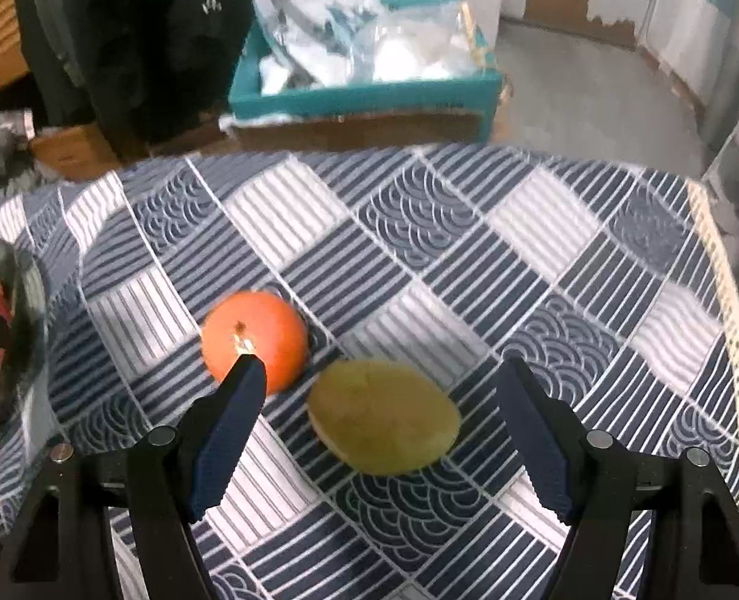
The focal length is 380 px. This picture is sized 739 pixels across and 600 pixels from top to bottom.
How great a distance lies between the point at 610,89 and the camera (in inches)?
37.36

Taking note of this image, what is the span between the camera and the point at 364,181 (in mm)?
286

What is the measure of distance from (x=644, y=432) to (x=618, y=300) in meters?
0.104

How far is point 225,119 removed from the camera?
44.2 cm

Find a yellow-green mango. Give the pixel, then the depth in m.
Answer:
(385,417), 0.178 m

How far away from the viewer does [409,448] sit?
18.0 centimetres

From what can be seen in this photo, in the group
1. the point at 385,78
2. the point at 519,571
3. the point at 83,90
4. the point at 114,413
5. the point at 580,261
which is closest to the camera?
the point at 519,571

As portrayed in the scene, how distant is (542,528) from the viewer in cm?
18.8

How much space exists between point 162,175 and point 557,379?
0.373 metres

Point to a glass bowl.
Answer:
[31,293]

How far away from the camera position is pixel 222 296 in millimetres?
271

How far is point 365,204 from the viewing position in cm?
28.7

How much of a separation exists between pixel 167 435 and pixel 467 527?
0.195 m

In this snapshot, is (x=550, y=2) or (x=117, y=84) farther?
(x=550, y=2)

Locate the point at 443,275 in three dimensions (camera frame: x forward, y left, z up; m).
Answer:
(0.270, -0.054, 0.018)

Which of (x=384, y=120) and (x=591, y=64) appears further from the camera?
(x=591, y=64)

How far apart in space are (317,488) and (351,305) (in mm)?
128

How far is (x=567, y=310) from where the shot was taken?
9.89 inches

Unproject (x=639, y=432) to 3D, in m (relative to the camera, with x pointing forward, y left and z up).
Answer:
(0.203, -0.188, -0.099)
